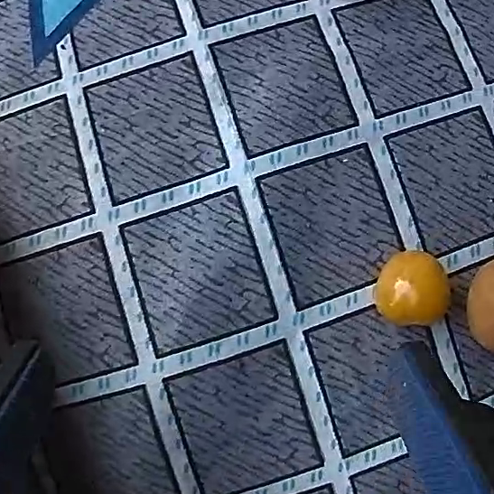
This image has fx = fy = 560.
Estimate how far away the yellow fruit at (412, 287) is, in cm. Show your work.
Real size ≈ 1.9 cm
Endpoints: (412, 250), (412, 324)
Size in pixels = 324 - 250 = 74 px
Distance from the camera = focal length × real size / size in pixels = 560 × 1.9 / 74 = 14.4 cm
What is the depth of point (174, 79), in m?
0.163
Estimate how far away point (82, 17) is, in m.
0.168
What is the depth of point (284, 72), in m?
0.161
